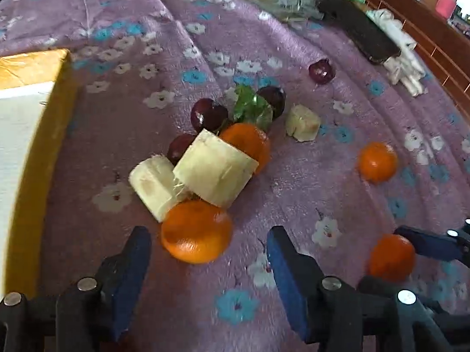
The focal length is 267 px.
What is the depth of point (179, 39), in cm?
27.9
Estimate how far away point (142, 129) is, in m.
0.201
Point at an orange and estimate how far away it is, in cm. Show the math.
Location: (197, 231)
Endpoints: (164, 220), (228, 246)
Span in pixels = √((228 - 164)² + (246 - 220)²) = 69 px
True span ≈ 3.6 cm
Distance from the camera = focal length · true span / span in pixels = 267 · 3.6 / 69 = 13.9 cm
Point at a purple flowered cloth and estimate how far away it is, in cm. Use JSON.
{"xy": [211, 326], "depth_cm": 12.6}
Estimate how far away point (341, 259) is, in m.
0.156
